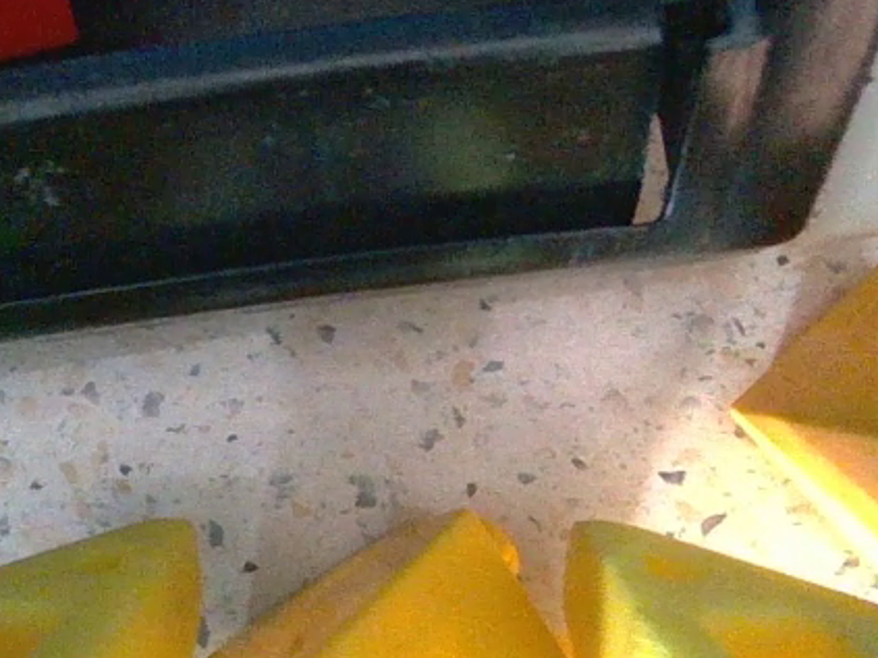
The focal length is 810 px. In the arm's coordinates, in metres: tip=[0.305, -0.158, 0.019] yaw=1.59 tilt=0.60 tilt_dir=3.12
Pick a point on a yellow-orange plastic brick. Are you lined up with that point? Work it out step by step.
Yellow-orange plastic brick: pixel (418, 656)
Where the gripper would land if lowered straight down: (380, 563)
Error right in the image ≈ 0.004 m
Error up in the image ≈ -0.005 m
Image right, in the arm's axes = (cos(yaw), sin(yaw)) = (cos(1.59), sin(1.59)) = (-0.019, 1.000)
Image up, in the arm's axes = (-sin(yaw), cos(yaw)) = (-1.000, -0.019)
Move = error right × image right + error up × image up = 0.004 × (-0.019, 1.000) + (-0.005) × (-1.000, -0.019) = (0.005, 0.004) m
Goal = tip + move = (0.305, -0.158) + (0.005, 0.004) = (0.310, -0.154) m
Length of the move = √(0.005² + 0.004²) = 0.006 m
Lined up (within 0.02 m)? 0.006 < 0.02, so yes
